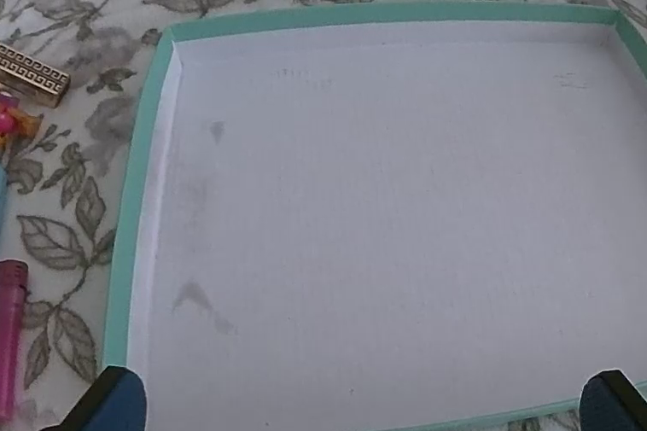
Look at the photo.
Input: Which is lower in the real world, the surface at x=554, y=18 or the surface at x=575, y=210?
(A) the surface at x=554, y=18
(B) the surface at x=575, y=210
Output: B
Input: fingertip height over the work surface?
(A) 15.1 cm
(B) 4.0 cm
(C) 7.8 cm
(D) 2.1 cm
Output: C
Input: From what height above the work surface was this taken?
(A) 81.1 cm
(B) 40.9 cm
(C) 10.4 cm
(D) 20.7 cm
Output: D
